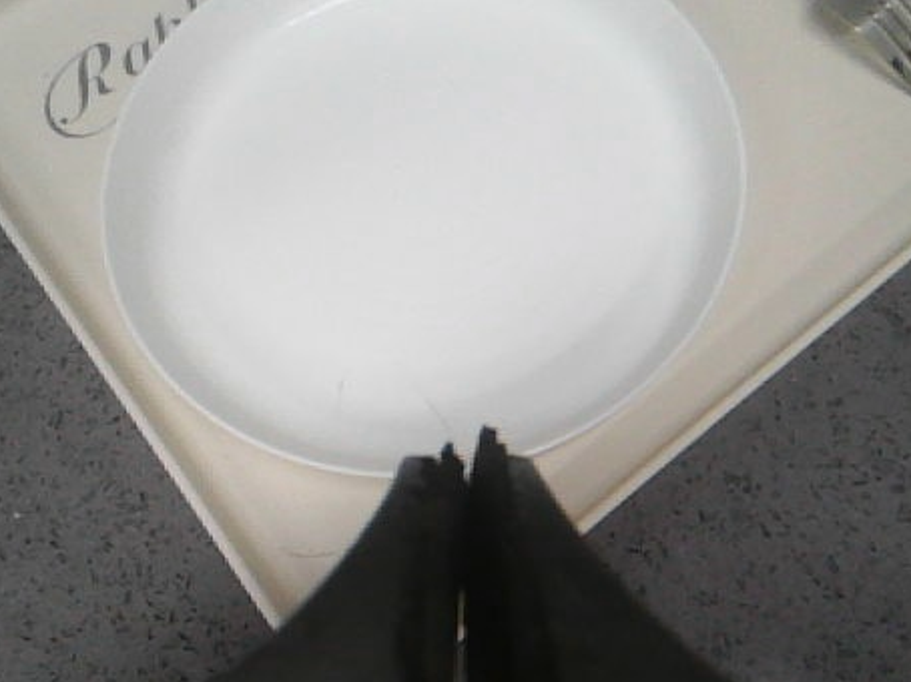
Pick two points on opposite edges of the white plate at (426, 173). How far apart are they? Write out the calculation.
True size ≈ 18.4 cm
Edge pixels: (104, 235), (740, 148)
Size in the image = √((740 − 104)² + (235 − 148)²) = 642 px
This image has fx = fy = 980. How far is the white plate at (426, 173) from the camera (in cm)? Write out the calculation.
Depth = focal length × true size ÷ size in the image = 980 × 18.4 ÷ 642 = 28.1 cm
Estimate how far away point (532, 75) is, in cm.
31.5
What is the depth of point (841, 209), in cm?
28.7
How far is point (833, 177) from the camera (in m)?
0.292
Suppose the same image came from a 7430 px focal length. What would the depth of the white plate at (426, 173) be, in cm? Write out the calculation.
Depth = focal length × true size ÷ size in the image = 7430 × 18.4 ÷ 642 = 212.9 cm
